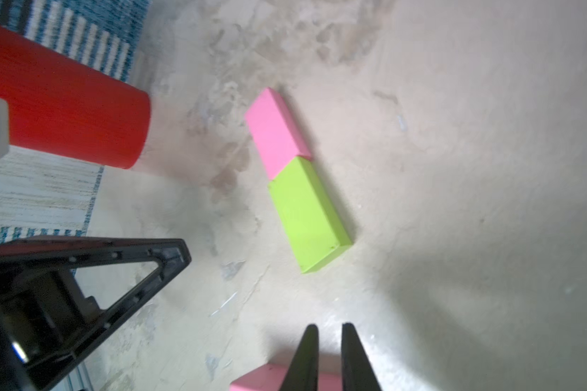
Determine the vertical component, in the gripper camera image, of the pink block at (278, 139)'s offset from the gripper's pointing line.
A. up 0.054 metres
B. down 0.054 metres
A
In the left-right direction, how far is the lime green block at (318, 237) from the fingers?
left 0.007 metres
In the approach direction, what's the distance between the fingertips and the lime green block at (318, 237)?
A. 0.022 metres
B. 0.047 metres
B
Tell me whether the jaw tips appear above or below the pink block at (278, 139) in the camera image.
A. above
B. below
B
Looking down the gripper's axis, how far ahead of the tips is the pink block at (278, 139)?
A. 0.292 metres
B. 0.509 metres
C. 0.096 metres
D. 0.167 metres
C
